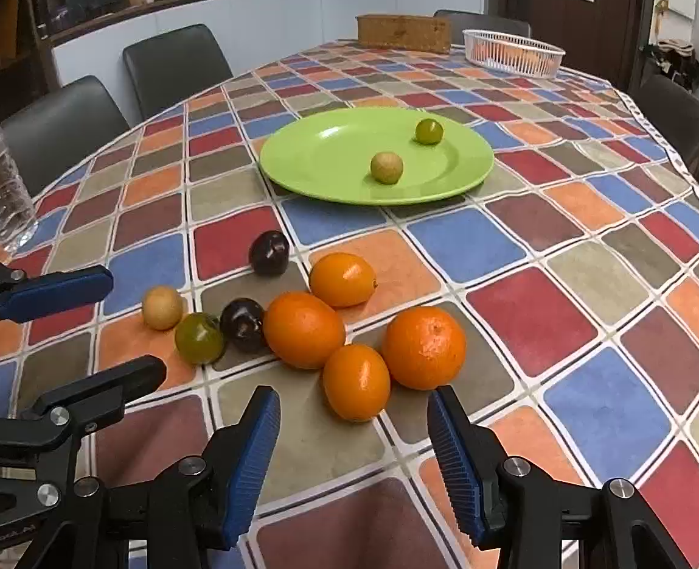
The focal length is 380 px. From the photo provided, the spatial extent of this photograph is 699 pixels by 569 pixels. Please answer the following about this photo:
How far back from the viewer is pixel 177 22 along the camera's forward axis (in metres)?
0.96

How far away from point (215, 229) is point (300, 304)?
0.479 ft

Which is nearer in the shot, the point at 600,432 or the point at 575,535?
the point at 575,535

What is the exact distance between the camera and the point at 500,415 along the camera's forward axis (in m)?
0.16

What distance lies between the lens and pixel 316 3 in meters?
1.64

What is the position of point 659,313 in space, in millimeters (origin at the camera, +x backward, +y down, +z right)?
(-201, 19, 223)

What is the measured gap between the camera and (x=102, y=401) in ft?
0.34

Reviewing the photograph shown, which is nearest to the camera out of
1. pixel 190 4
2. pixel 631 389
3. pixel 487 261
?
pixel 631 389

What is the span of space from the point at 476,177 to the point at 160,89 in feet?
3.50

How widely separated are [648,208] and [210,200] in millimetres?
445

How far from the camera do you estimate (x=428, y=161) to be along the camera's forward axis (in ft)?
1.12

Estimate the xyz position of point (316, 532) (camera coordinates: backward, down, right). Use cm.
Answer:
(-13.0, 10.2, -1.4)

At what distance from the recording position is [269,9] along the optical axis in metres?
1.34

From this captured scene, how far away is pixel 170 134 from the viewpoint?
47.1 centimetres

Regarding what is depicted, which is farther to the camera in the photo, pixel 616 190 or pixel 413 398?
pixel 616 190

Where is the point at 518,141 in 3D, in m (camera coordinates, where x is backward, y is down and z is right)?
(-0.398, -0.174, 0.203)

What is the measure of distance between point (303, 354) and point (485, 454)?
0.10 m

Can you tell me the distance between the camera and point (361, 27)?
0.86 m

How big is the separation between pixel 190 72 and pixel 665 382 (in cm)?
133.1

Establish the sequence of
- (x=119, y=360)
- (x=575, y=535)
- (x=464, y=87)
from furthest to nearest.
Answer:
(x=464, y=87), (x=119, y=360), (x=575, y=535)

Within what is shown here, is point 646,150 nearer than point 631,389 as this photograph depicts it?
No

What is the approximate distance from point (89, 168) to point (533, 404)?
0.58 metres

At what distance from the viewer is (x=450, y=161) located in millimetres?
335
